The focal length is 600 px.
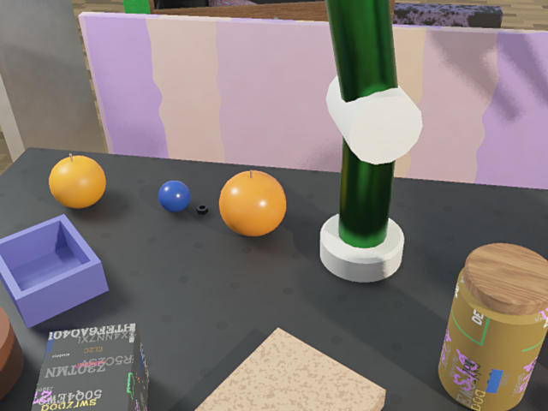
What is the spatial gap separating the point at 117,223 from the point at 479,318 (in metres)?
0.456

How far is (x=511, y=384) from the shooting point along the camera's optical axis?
19.17 inches

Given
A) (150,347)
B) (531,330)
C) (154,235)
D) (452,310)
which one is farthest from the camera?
(154,235)

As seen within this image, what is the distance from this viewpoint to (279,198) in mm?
684

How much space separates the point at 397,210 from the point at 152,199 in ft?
1.035

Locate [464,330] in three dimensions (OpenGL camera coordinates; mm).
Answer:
(152, -99, -476)

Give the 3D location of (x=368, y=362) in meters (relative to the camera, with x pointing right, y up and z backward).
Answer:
(0.089, -0.148, -0.562)

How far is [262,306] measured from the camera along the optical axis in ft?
2.045

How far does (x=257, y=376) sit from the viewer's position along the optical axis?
524 millimetres

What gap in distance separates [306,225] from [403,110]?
0.238 meters

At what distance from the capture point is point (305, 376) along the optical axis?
0.522m

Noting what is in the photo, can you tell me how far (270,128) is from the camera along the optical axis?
1090mm

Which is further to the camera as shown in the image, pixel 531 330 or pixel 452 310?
pixel 452 310

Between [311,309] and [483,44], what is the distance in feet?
1.822

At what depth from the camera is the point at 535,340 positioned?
460 millimetres

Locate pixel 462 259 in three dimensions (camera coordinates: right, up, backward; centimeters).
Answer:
(21.3, -6.1, -67.3)

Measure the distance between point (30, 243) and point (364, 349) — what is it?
38.7 centimetres

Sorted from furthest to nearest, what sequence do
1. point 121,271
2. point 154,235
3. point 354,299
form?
point 154,235 → point 121,271 → point 354,299

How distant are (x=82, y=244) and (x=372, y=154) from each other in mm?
325

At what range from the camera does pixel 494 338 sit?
458mm

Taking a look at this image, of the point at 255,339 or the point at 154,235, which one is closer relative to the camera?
the point at 255,339

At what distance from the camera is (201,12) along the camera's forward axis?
1912mm

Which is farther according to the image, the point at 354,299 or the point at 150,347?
the point at 354,299
